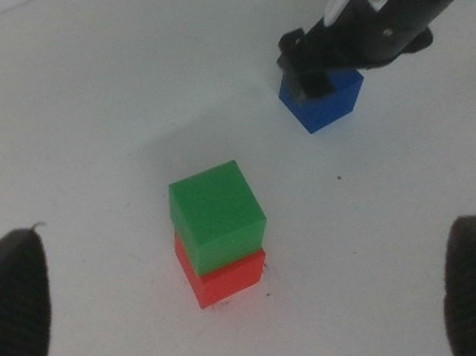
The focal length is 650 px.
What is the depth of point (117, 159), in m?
0.57
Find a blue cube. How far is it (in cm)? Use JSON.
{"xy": [313, 117], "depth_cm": 56.9}
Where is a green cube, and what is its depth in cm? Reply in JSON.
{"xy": [217, 214], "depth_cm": 41.8}
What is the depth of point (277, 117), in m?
0.59
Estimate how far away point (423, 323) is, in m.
0.49
